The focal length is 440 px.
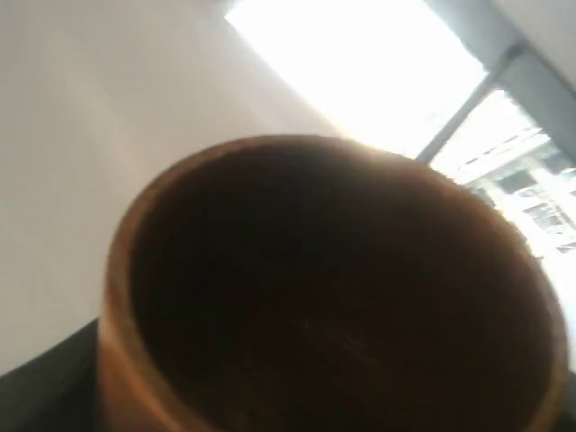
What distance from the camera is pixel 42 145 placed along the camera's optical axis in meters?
0.503

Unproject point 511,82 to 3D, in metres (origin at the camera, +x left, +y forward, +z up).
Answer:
(-1.146, 2.280, 0.581)

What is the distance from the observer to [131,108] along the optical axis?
0.579 m

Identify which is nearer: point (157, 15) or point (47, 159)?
point (47, 159)

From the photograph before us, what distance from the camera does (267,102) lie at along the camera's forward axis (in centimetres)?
70.5

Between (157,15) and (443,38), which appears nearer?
(157,15)

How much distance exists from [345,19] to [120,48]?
1424mm

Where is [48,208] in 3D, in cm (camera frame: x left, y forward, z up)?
(25.4, 47.7, -1.3)

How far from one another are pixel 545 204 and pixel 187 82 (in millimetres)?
2285

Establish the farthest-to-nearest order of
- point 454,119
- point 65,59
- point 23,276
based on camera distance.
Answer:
point 454,119
point 65,59
point 23,276

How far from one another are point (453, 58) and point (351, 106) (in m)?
0.748

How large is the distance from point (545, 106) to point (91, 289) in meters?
2.435

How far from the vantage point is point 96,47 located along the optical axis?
23.54 inches

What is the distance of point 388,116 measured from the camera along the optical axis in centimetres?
174.8

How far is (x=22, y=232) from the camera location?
456 millimetres

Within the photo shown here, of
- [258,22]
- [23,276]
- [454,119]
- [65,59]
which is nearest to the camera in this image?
[23,276]

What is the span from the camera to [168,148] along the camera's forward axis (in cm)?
57.8

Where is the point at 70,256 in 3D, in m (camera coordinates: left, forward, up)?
(0.226, 0.468, -0.063)

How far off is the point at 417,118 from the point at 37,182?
1589mm

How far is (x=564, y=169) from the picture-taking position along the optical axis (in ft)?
7.743

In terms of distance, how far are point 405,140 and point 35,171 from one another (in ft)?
4.800

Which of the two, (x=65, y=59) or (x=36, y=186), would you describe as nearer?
(x=36, y=186)

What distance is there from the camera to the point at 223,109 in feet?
2.149
